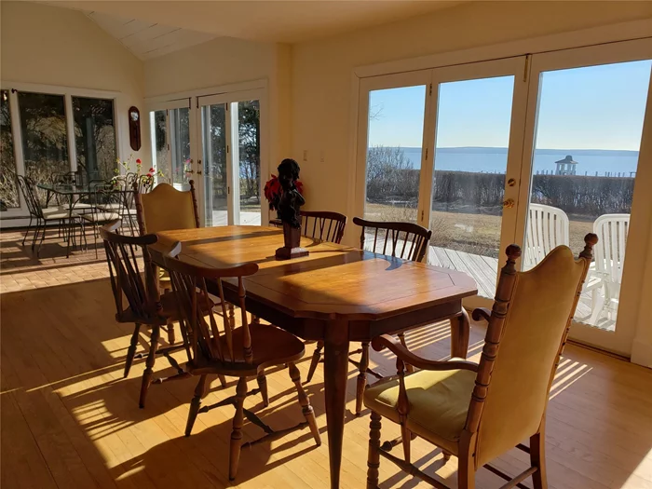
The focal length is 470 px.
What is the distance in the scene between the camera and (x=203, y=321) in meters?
1.77

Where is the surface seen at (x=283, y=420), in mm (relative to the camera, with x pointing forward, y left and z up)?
(2240, 203, -845)

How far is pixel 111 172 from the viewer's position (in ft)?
26.2

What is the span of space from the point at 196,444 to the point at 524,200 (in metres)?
2.70

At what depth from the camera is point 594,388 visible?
2.60 metres

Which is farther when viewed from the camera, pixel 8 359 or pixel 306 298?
pixel 8 359

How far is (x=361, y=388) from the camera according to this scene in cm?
233

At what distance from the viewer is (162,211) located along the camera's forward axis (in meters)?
3.34

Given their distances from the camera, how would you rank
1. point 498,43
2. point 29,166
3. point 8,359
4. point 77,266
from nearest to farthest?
1. point 8,359
2. point 498,43
3. point 77,266
4. point 29,166

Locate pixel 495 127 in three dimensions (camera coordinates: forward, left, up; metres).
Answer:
(3.53, -1.29, 0.89)

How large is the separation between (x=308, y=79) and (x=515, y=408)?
14.2 feet

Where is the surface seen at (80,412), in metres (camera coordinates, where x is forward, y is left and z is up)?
(2.29, 1.21, -0.82)

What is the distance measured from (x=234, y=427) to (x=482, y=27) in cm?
325

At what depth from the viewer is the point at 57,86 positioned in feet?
23.9

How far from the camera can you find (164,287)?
2797mm

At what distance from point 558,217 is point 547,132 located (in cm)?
60

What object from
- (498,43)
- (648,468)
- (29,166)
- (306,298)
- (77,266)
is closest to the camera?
(306,298)

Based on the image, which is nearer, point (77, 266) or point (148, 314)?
point (148, 314)

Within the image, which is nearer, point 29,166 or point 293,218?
point 293,218

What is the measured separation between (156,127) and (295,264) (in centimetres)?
664

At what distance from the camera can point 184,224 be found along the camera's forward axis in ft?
11.2

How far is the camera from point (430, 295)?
5.70 feet

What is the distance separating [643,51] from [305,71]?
10.4 feet
